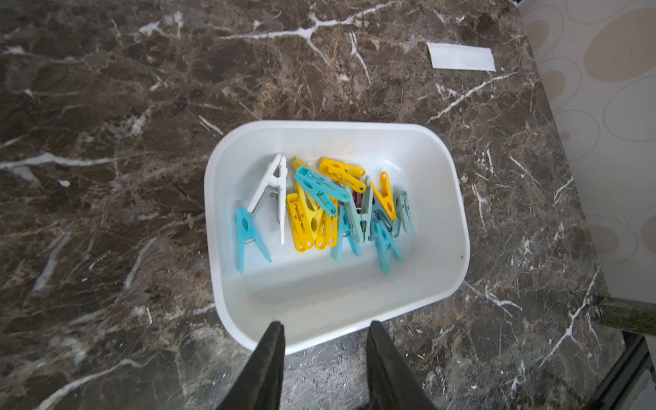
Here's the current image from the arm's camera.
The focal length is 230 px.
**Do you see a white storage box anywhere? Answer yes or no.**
Yes

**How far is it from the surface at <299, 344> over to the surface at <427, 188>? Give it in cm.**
About 21.2 cm

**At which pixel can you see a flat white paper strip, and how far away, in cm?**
<461, 56>, 37.9 cm

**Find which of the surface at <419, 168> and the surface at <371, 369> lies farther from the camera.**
The surface at <419, 168>

